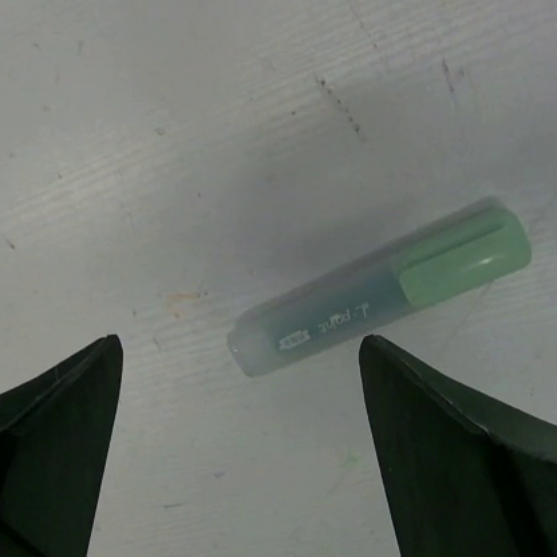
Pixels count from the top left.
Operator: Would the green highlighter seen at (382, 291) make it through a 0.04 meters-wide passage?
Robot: yes
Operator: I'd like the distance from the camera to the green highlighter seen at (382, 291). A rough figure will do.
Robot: 20 centimeters
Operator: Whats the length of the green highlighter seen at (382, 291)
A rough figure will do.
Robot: 12 centimeters
